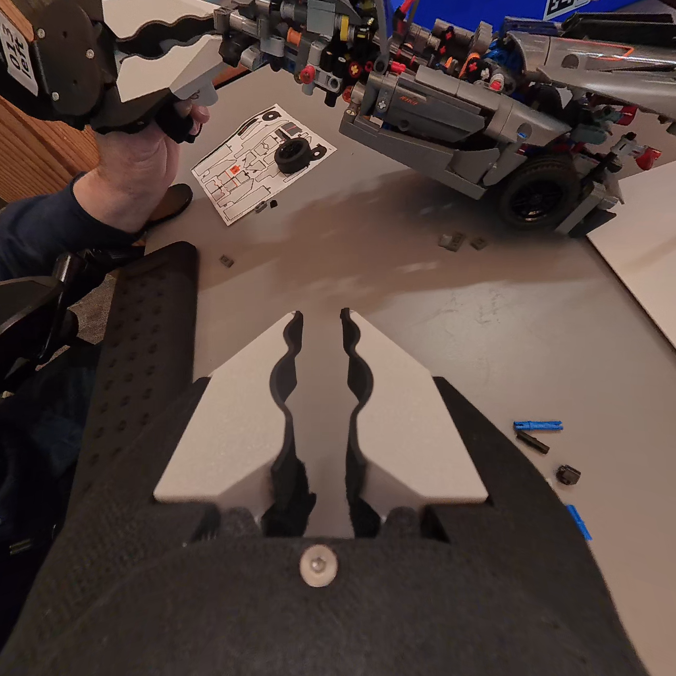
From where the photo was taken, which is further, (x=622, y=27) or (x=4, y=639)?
(x=4, y=639)

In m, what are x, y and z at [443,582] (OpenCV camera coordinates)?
(0.015, 0.037, 0.048)

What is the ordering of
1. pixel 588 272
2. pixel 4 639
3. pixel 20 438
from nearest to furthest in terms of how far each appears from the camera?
pixel 588 272
pixel 4 639
pixel 20 438

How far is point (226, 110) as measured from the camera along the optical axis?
48.1cm

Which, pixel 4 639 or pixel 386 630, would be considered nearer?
pixel 386 630

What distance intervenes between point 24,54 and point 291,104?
0.291 meters

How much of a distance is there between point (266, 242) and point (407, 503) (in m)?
0.310

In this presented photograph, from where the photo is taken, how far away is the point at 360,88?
0.197 meters

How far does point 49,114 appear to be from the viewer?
0.250 meters

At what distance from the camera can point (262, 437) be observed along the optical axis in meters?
0.073

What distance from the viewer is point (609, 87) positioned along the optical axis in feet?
0.548

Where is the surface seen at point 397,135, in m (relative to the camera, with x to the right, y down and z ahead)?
(0.036, -0.129, 0.209)

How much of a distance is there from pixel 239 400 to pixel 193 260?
30.1 cm

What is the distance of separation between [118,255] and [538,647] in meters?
0.447

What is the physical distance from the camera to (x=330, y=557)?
0.167 ft

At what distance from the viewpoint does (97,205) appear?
0.321 m

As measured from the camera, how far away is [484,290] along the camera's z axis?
0.242m

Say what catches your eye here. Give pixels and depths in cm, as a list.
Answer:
- loose black wheel (292, 157): 35.7 cm
- grey lego car (457, 99): 18.5 cm
- sticker sheet (259, 165): 39.5 cm
- black pin (532, 442): 18.5 cm
- small black connector (567, 474): 17.3 cm
